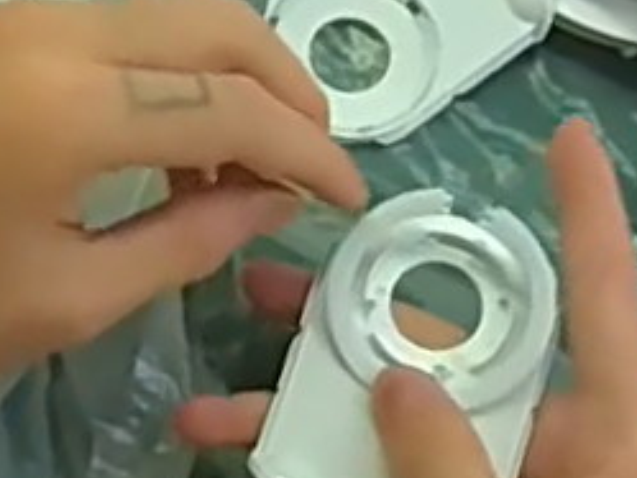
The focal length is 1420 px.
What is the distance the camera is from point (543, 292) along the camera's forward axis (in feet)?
1.086

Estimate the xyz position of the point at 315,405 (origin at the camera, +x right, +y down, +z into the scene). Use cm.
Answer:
(-0.1, 3.8, 33.1)

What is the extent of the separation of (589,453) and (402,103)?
136 millimetres

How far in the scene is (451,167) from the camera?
417 millimetres

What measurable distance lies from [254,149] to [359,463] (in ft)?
0.261

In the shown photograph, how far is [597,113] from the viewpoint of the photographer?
430 millimetres

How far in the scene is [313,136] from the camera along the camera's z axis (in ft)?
1.008

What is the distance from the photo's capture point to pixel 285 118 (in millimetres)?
300

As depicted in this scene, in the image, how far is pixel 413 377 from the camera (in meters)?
0.327

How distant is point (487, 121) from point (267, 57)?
130 millimetres

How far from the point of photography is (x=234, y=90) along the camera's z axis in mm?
294

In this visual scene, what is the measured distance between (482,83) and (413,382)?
130mm

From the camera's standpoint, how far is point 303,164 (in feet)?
1.006

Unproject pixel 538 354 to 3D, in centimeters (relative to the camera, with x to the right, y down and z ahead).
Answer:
(4.9, 2.6, 33.1)

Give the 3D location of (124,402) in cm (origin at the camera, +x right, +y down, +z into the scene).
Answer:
(-4.9, 4.1, 35.5)

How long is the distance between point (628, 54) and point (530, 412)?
14.3 centimetres

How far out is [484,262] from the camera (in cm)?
34.5

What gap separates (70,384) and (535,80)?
0.168 metres
